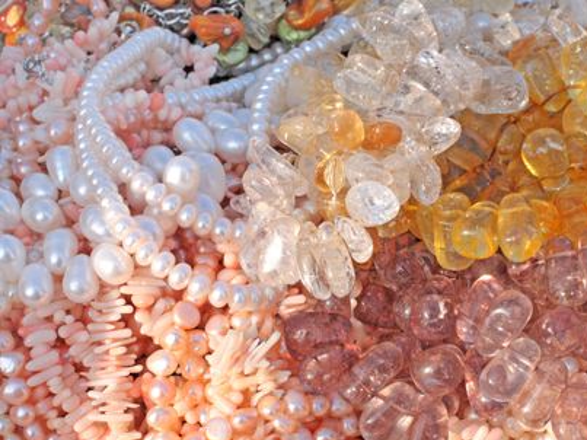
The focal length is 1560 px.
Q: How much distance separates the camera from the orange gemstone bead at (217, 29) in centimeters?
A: 39.6 centimeters.
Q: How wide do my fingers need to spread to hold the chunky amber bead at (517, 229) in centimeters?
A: 0.9 centimeters.
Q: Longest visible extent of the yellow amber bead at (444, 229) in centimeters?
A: 1.7 centimeters.
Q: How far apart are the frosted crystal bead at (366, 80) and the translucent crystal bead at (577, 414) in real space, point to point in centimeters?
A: 9.2 centimeters.
